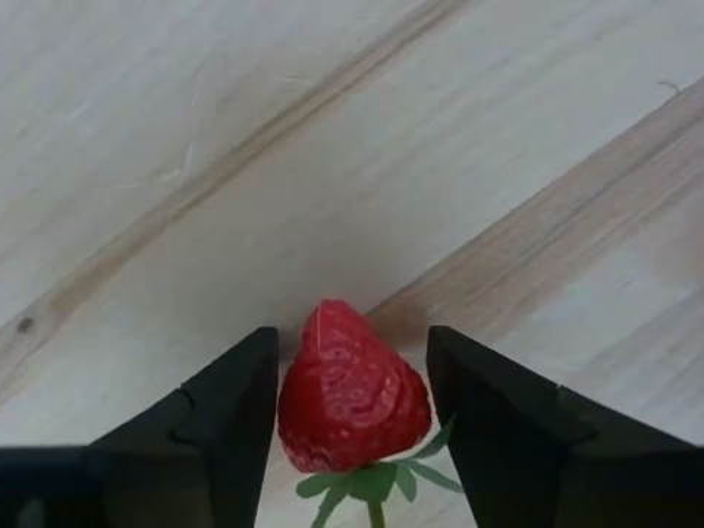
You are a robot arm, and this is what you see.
Edge to edge, the red strawberry at x=354, y=411 spans 3.0 cm.
